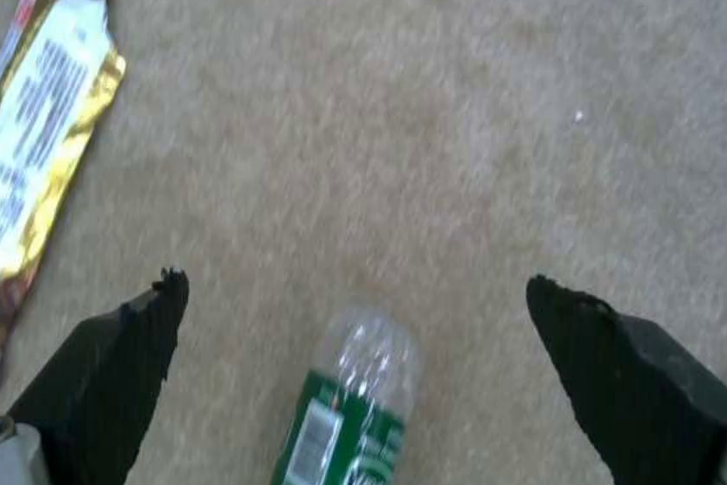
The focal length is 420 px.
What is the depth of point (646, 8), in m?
0.363
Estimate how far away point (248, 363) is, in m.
0.261
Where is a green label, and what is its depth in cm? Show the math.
Location: (335, 466)
Edges: (285, 445), (389, 481)
Span in pixels = sqrt((389 - 285)^2 + (481 - 445)^2) = 110 px
True span ≈ 5.5 cm
Distance from the camera = focal length * true span / span in pixels = 420 * 5.5 / 110 = 21.0 cm
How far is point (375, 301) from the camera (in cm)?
28.0
